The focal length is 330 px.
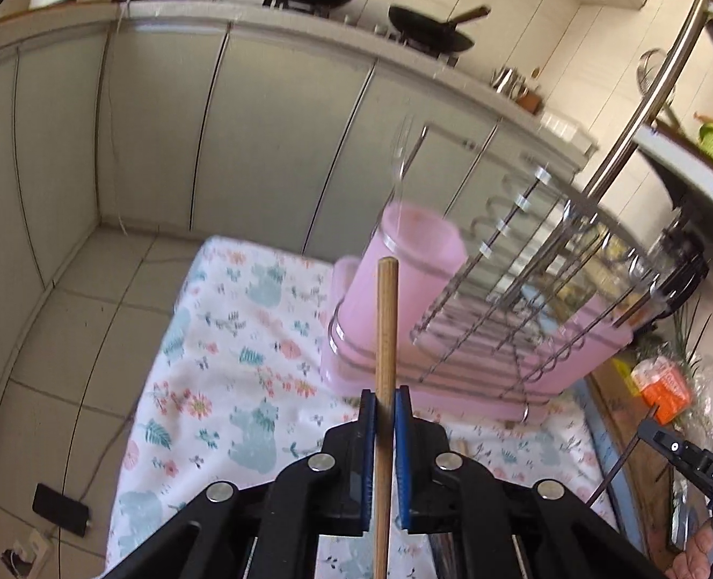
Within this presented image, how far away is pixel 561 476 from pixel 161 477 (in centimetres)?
40.5

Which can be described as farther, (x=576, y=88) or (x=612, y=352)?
(x=576, y=88)

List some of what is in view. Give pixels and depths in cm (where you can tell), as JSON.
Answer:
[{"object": "cup", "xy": [410, 265], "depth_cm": 19.4}, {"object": "clear fork", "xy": [402, 147]}, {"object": "pink tray", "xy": [491, 389], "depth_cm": 30.2}, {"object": "light wooden chopstick", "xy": [386, 324], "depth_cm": 10.6}, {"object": "floral cloth", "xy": [233, 367], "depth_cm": 26.3}]

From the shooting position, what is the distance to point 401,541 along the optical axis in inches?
7.90

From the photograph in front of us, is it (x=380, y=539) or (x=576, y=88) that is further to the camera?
(x=576, y=88)

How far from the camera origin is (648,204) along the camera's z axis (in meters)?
0.642

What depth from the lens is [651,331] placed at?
0.514 metres

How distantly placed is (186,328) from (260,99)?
28.21 inches

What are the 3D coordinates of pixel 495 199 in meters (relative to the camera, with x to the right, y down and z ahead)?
(0.450, -0.301, 0.990)

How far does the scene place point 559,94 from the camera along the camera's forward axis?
1.018 meters

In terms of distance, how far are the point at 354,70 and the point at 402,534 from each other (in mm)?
907

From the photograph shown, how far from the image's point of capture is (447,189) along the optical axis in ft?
3.185

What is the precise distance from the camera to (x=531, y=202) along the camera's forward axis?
0.995 meters

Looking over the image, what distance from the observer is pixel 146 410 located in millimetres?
205

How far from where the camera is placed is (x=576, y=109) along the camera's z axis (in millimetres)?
929

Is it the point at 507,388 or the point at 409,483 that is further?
the point at 507,388

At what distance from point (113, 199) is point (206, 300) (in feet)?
3.057

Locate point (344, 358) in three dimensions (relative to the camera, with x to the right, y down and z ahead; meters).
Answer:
(-0.010, 0.057, 0.269)
